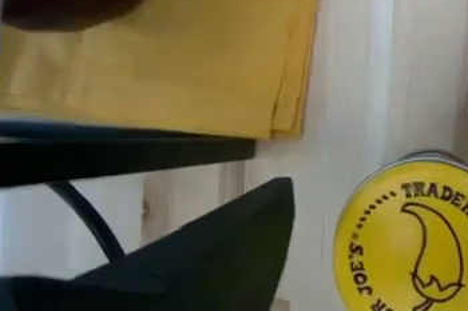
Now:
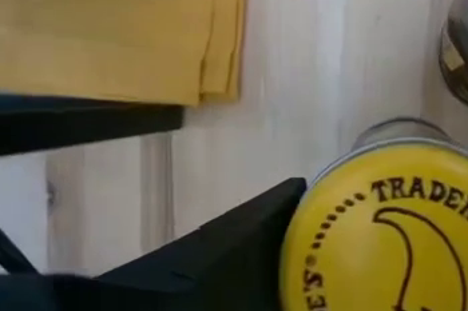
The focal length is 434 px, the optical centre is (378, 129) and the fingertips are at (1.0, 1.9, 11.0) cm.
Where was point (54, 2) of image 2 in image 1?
[164, 56]
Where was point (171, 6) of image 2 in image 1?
[252, 59]
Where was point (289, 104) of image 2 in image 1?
[341, 140]
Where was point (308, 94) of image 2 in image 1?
[358, 132]
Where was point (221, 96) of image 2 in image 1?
[287, 133]
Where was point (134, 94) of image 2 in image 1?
[219, 129]
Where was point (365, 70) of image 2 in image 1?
[406, 112]
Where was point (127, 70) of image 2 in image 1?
[215, 110]
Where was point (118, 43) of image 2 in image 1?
[209, 88]
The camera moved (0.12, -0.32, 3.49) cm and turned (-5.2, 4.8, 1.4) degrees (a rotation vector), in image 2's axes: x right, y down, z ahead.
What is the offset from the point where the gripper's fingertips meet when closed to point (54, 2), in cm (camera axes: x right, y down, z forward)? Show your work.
In image 1: (164, 56)
Lens distortion: small
With the camera's turn undone = (164, 56) rotated by (5.2, -4.8, -1.4) degrees = (109, 16)
Shift in x = 109 - 54 = 55 px
Pixels from centre = 109 - 378 = -269 px
Depth = (focal length * move right - pixels from centre * move ahead) / shift = (434 * 0.12 - (-269) * 3.49) / 55 = (52.08 - (-938.81)) / 55 = 990.89 / 55 = 18.0 cm
Right of the camera ~ -13.7 cm
Down from the camera ~ -5.4 cm
Offset = (right, down, depth) - fingertips = (-13.7, -5.4, 18.0) - (1.0, 1.9, 11.0) = (-14.7, -7.3, 7.0) cm
Between the fingers? no
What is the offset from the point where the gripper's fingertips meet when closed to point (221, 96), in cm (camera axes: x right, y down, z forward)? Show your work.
In image 1: (287, 133)
Lens distortion: small
With the camera's turn undone = (287, 133) rotated by (5.2, -4.8, -1.4) degrees = (248, 96)
Shift in x = 248 - 221 = 27 px
Pixels from centre = 248 - 378 = -130 px
Depth = (focal length * move right - pixels from centre * move ahead) / shift = (434 * 0.12 - (-130) * 3.49) / 27 = (52.08 - (-453.7)) / 27 = 505.78 / 27 = 18.7 cm
Right of the camera = (x - centre x) * depth / focal length = (221 - 378) * 18.7 / 434 = -6.8 cm
Down from the camera = (y - centre y) * depth / focal length = (96 - 129) * 18.7 / 434 = -1.4 cm
Offset = (right, down, depth) - fingertips = (-6.8, -1.4, 18.7) - (1.0, 1.9, 11.0) = (-7.8, -3.3, 7.7) cm
Between the fingers? no
